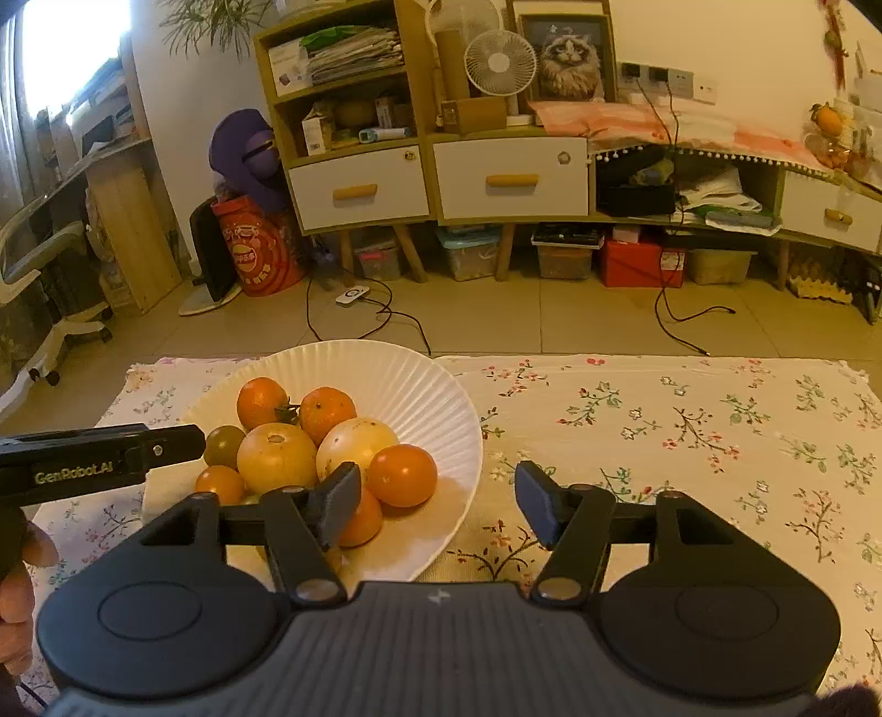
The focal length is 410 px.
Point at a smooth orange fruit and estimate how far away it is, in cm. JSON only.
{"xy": [326, 407], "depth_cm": 24.5}
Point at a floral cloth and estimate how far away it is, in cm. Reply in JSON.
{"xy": [776, 444], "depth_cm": 20.6}
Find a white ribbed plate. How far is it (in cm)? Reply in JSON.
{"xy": [393, 384], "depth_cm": 27.0}
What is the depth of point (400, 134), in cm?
86.8
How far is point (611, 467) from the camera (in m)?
0.223
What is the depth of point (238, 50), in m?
0.902
